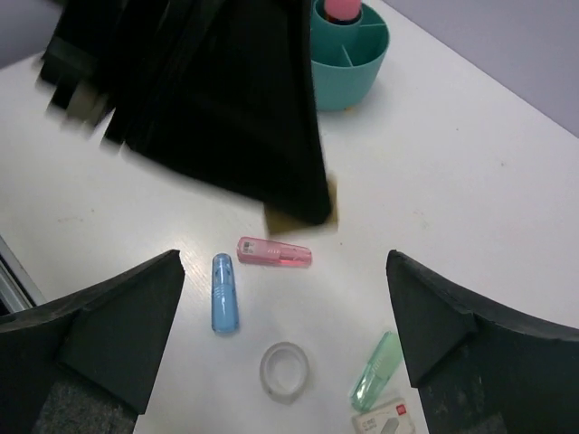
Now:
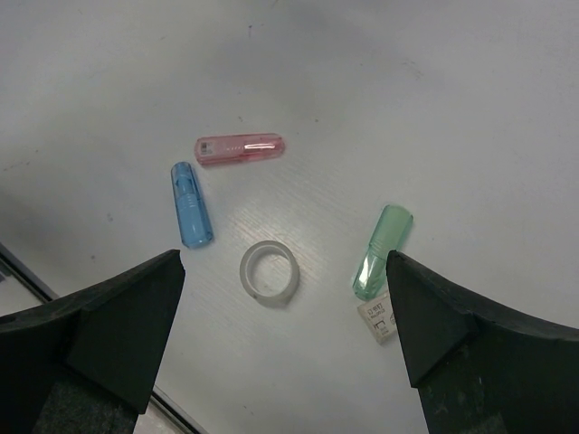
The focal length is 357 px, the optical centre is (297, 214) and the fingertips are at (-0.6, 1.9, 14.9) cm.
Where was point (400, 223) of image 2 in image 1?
[396, 353]
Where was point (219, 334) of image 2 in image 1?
[229, 420]
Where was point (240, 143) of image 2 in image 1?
[277, 249]
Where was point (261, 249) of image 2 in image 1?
[281, 349]
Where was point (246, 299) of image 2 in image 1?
[259, 392]
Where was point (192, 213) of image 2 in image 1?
[225, 303]
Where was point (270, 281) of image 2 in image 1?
[283, 380]
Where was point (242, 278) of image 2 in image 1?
[261, 371]
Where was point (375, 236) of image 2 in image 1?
[375, 356]
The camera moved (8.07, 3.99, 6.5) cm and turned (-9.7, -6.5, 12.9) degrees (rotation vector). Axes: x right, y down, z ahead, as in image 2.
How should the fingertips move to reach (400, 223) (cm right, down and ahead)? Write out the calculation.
Match in image 1: (396, 353)
Lens distortion: small
Corrected for the turn = (396, 353) rotated by (9.7, 6.5, -12.9) degrees = (458, 262)
Shift in x = 458 - 400 = 58 px
Pixels from centre = 458 - 297 = 161 px
Depth = (focal length · move right - pixels from centre · move ahead) / shift = (357 · 8.07 - 161 · 6.5) / 58 = (2880.99 - 1046.5) / 58 = 1834.49 / 58 = 31.6 cm
Right of the camera = (x - centre x) · depth / focal length = (400 - 297) · 31.6 / 357 = 9.1 cm
Down from the camera = (y - centre y) · depth / focal length = (223 - 214) · 31.6 / 357 = 0.8 cm
From the fingertips = (right, down, depth) - fingertips = (9.1, 0.8, 31.6) - (-0.6, 1.9, 14.9) = (9.7, -1.1, 16.7) cm
Between the fingers? no
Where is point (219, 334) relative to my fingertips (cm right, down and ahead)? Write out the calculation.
Match in image 1: (229, 420)
Lens distortion: small
Corrected for the turn = (229, 420) rotated by (9.7, 6.5, -12.9) degrees = (311, 350)
Shift in x = 311 - 219 = 92 px
Pixels from centre = 311 - 297 = 14 px
Depth = (focal length · move right - pixels from centre · move ahead) / shift = (357 · 8.07 - 14 · 6.5) / 92 = (2880.99 - 91) / 92 = 2789.99 / 92 = 30.3 cm
Right of the camera = (x - centre x) · depth / focal length = (219 - 297) · 30.3 / 357 = -6.6 cm
Down from the camera = (y - centre y) · depth / focal length = (334 - 214) · 30.3 / 357 = 10.2 cm
From the fingertips = (right, down, depth) - fingertips = (-6.6, 10.2, 30.3) - (-0.6, 1.9, 14.9) = (-6.0, 8.3, 15.4) cm
Between the fingers? no
